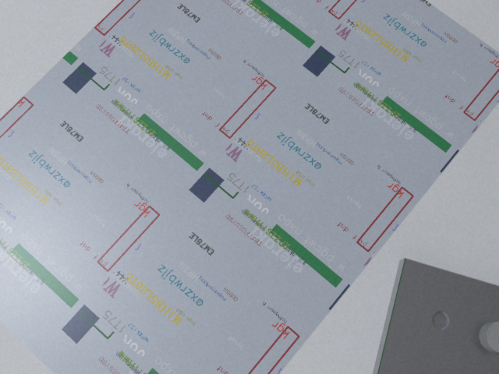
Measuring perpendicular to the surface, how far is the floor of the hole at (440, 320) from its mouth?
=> 0.4 cm
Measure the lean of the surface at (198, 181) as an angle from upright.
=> 90 deg
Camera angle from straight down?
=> 14 deg
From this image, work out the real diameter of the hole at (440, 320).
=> 0.9 cm
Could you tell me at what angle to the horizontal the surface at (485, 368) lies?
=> 0 deg
